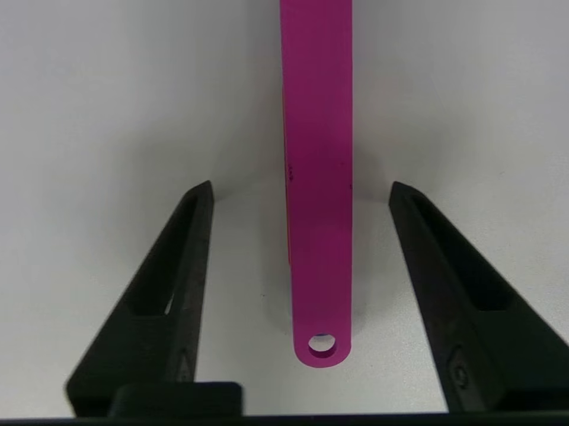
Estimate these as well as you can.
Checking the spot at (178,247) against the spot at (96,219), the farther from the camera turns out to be the spot at (96,219).
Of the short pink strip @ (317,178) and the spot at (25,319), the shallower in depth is the short pink strip @ (317,178).
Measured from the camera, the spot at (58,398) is 15 centimetres away.
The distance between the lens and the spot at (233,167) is 13 centimetres.
